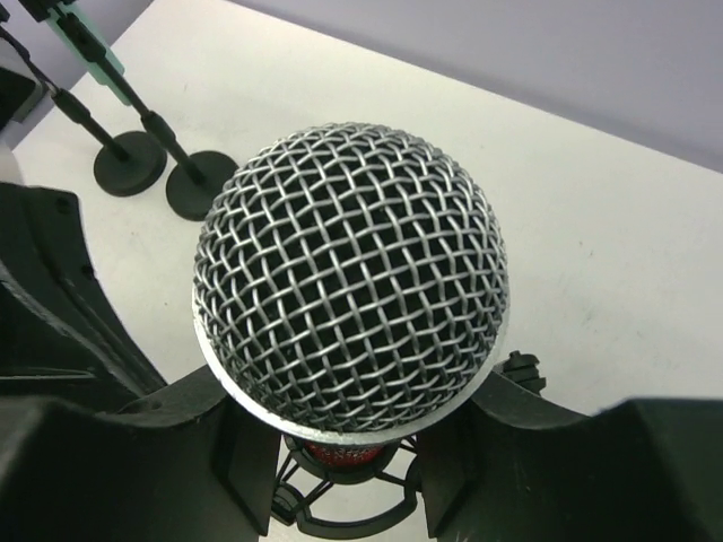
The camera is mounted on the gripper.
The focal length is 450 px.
> What's the 3D distance the spot at pixel column 86, row 282 to the spot at pixel column 146, row 247? Report lengths in centimetres. No need to be exact.
45
> Please tell me the depth of the spot at pixel column 86, row 282 as seen from the camera. Report lengths in centimetres. No need to be exact.
19
> the spot at pixel column 442, row 367 or the spot at pixel column 665, row 78 nearer to camera
spot at pixel column 442, row 367
> If you measured straight from the spot at pixel column 442, row 367 to the spot at pixel column 307, row 382 with a ruler, what would you get? Report lengths in centimetres. No need to be exact.
2
> How far does the camera sit from the spot at pixel column 307, row 382? Report lengths in centimetres. No need to be exact.
7
> Based on this photo, what's the distance between the spot at pixel column 665, row 78 and the spot at pixel column 323, row 409? Report lengths in centimetres. No need to be exact.
60
